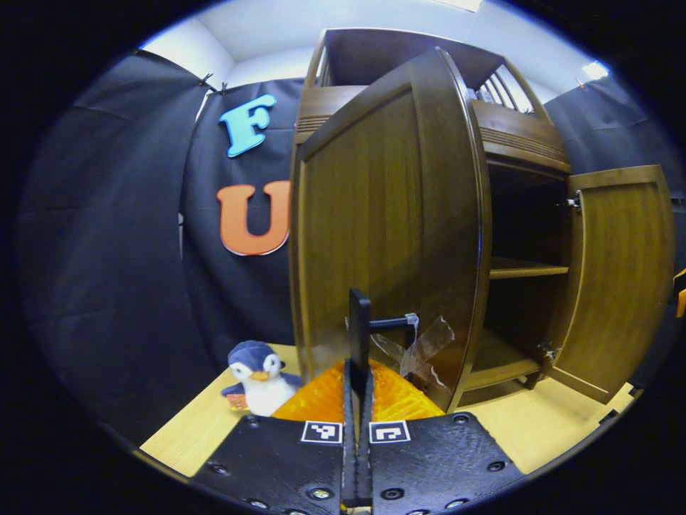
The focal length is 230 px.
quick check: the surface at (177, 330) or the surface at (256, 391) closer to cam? the surface at (256, 391)
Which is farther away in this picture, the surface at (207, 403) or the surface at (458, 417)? the surface at (207, 403)
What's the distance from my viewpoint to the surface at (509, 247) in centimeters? 52.1 centimeters
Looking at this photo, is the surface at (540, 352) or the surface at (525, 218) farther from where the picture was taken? the surface at (525, 218)
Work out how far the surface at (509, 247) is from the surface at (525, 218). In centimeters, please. 11.6 centimeters
